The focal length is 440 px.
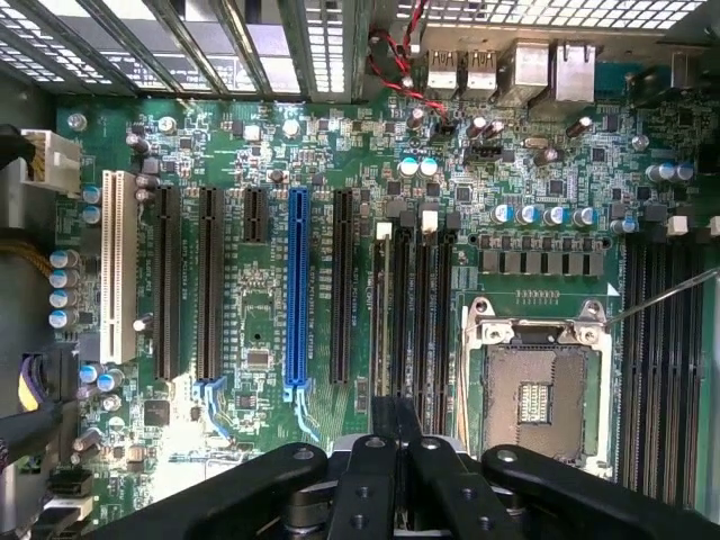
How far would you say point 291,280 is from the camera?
0.672 feet

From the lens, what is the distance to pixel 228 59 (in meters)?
0.173

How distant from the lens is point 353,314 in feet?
0.700

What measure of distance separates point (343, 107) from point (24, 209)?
151 mm

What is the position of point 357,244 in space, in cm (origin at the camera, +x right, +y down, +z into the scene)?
(-0.1, -1.5, 21.3)

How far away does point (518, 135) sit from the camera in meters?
0.214

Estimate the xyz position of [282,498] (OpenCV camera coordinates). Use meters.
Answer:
(-0.016, 0.048, 0.094)

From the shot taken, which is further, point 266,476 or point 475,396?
point 475,396

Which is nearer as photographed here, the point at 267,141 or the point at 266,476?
the point at 266,476

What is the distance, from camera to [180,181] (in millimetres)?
209

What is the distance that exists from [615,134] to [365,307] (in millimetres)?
150

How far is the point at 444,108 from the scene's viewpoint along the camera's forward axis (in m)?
0.210

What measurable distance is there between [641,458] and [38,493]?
29.0 cm

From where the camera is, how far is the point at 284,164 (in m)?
0.211

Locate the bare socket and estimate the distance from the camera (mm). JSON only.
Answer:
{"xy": [534, 395], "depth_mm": 215}

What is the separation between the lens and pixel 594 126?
0.215 metres

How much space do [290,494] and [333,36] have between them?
140 millimetres

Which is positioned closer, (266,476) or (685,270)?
(266,476)
